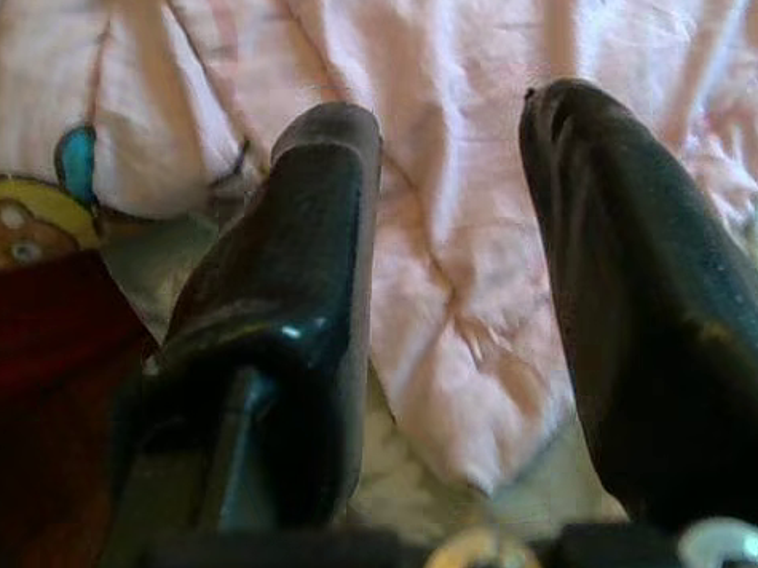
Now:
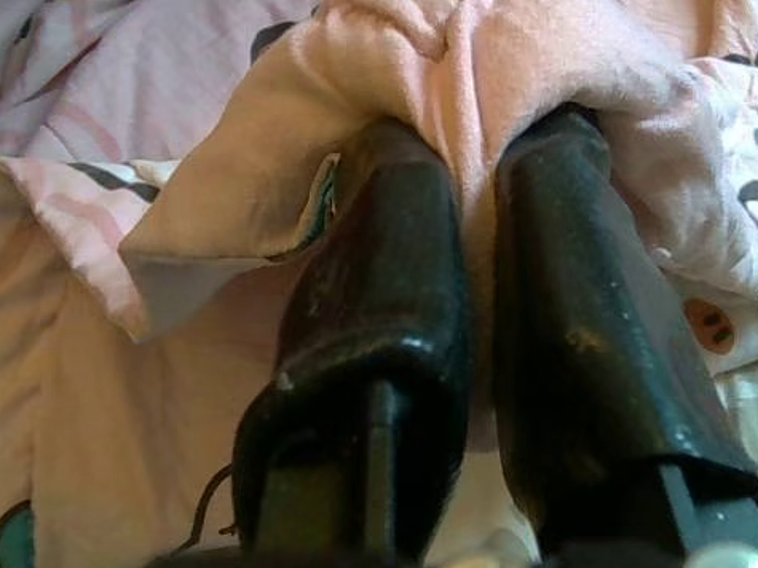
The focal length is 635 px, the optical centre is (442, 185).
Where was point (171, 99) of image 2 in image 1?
out of view
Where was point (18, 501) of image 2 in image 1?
[82, 123]
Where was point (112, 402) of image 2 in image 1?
[170, 51]
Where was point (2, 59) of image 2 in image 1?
out of view
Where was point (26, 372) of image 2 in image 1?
[95, 21]
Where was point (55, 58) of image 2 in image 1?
out of view
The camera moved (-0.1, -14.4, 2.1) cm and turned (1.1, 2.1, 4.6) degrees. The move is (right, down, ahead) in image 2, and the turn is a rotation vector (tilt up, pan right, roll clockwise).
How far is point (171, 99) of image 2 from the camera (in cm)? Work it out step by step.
Same point in image 1: out of view, so can't triangulate
Estimated depth ≈ 37.3 cm
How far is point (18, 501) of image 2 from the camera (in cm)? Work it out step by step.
Same point in image 1: (82, 123)
Lens distortion: small
With the camera's turn undone = (82, 123) rotated by (-1.1, -2.1, -4.6) degrees = (48, 165)
Parallax in y = 165 − 501 = -336 px
Pixels from centre = 165 − 185 = -20 px
Depth = (focal length × move down − pixels from centre × move ahead) ÷ parallax = (635 × (-14.4) − (-20) × 2.1) ÷ (-336) = (-9144 − (-42)) ÷ (-336) = -9102 ÷ (-336) = 27.1 cm
